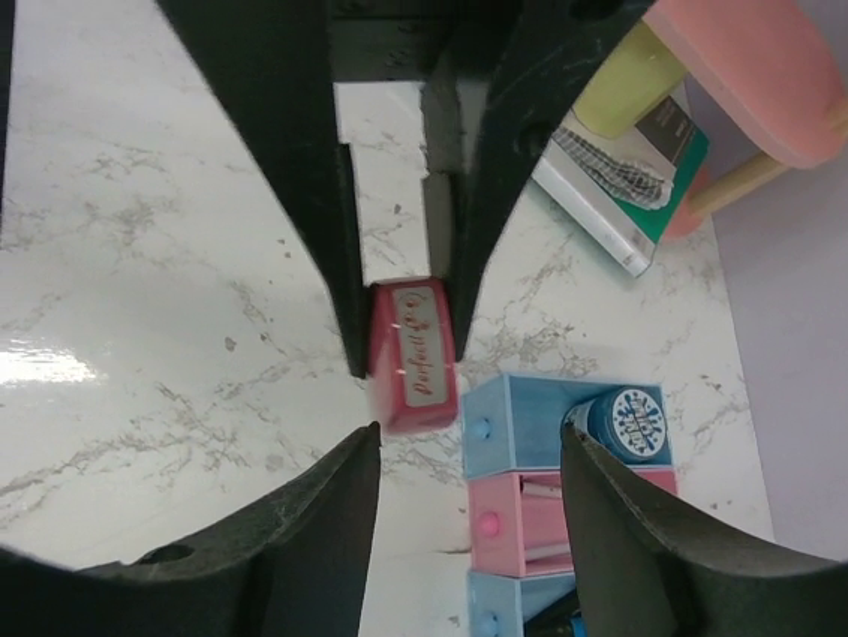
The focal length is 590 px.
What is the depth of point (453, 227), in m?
0.14
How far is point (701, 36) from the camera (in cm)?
46.1
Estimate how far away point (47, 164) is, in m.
0.40
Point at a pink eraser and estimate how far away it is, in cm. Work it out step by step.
Location: (414, 397)
Opposite edges: (404, 281), (416, 430)
Size in pixels = √((416 - 404)² + (430 - 281)²) = 149 px
True size ≈ 3.7 cm
Distance = focal length × true size / size in pixels = 590 × 3.7 / 149 = 14.7 cm
